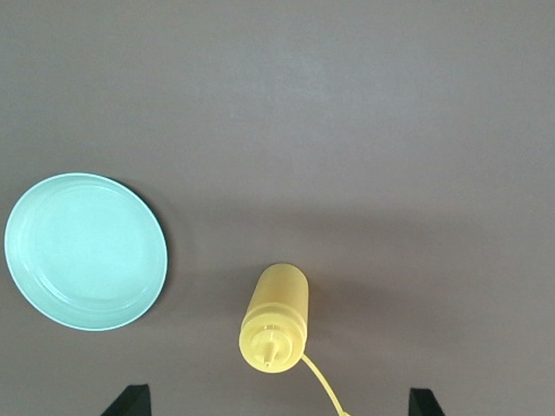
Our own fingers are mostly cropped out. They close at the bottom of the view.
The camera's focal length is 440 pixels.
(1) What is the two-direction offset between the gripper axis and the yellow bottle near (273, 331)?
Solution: The gripper should go 2.3 cm to the left and 5.2 cm down.
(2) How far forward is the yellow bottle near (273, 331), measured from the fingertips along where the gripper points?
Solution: Close to 23.0 cm.
